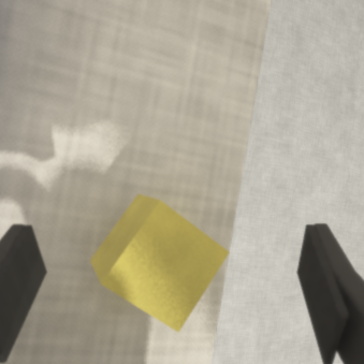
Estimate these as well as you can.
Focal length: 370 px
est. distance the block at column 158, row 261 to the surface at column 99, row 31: 10.2 centimeters
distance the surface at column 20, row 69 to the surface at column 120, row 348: 12.8 centimeters
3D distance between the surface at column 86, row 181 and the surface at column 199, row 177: 5.3 centimeters
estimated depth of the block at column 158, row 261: 13.6 centimeters
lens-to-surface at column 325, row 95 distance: 100.5 centimeters
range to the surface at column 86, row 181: 16.1 centimeters
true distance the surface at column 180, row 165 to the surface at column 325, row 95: 94.8 centimeters
